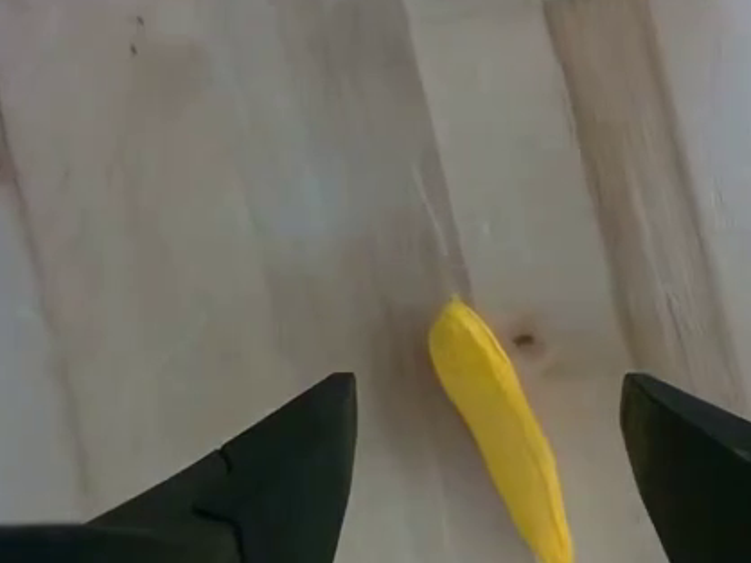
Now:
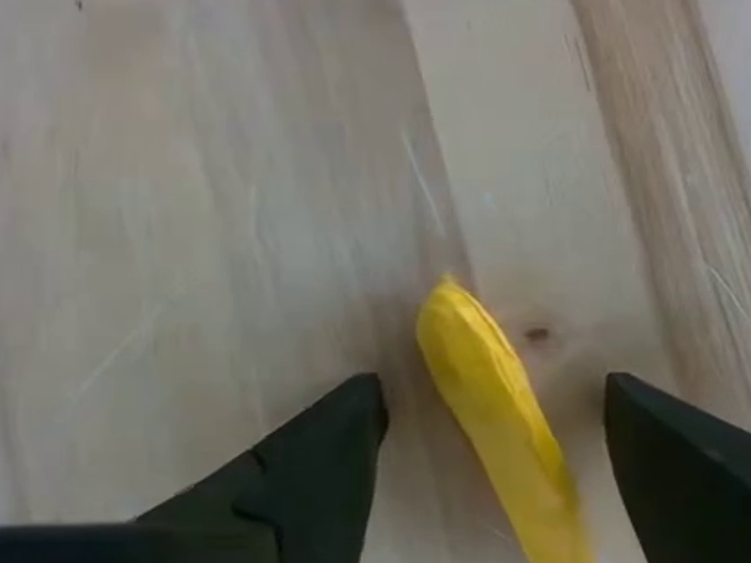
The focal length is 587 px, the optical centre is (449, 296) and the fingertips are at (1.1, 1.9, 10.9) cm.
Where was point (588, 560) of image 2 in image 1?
[564, 521]
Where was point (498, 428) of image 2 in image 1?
[493, 418]
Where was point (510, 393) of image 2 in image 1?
[504, 390]
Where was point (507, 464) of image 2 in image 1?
[500, 447]
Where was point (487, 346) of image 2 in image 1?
[486, 352]
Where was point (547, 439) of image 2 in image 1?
[533, 427]
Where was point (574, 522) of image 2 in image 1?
[554, 492]
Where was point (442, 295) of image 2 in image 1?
[451, 311]
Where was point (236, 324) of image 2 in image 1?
[274, 331]
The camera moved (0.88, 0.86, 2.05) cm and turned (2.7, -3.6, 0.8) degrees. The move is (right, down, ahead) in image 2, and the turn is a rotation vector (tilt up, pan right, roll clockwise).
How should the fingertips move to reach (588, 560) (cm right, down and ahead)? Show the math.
Match in image 1: (564, 521)
Lens distortion: small
Corrected for the turn = (564, 521) rotated by (-2.7, 3.6, -0.8) degrees = (609, 555)
Parallax in x = 609 − 588 = 21 px
Pixels from centre = 609 − 449 = 160 px
Depth = (focal length × move right − pixels from centre × move ahead) / parallax = (587 × 0.88 − 160 × 2.05) / 21 = (516.56 − 328) / 21 = 188.56 / 21 = 9.0 cm
Right of the camera = (x − centre x) × depth / focal length = (588 − 449) × 9.0 / 587 = 2.1 cm
Down from the camera = (y − centre y) × depth / focal length = (560 − 296) × 9.0 / 587 = 4.0 cm
From the fingertips = (right, down, depth) − fingertips = (2.1, 4.0, 9.0) − (1.1, 1.9, 10.9) = (1.0, 2.1, -1.9) cm
Would closing now pinch that exact spot? maybe
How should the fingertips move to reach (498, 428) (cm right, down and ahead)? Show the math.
Match in image 1: (493, 418)
Lens distortion: small
Corrected for the turn = (493, 418) rotated by (-2.7, 3.6, -0.8) degrees = (533, 447)
Parallax in x = 533 − 498 = 35 px
Pixels from centre = 533 − 449 = 84 px
Depth = (focal length × move right − pixels from centre × move ahead) / parallax = (587 × 0.88 − 84 × 2.05) / 35 = (516.56 − 172.2) / 35 = 344.36 / 35 = 9.8 cm
Right of the camera = (x − centre x) × depth / focal length = (498 − 449) × 9.8 / 587 = 0.8 cm
Down from the camera = (y − centre y) × depth / focal length = (428 − 296) × 9.8 / 587 = 2.2 cm
From the fingertips = (right, down, depth) − fingertips = (0.8, 2.2, 9.8) − (1.1, 1.9, 10.9) = (-0.3, 0.3, -1.1) cm
Would closing now pinch that exact spot? yes
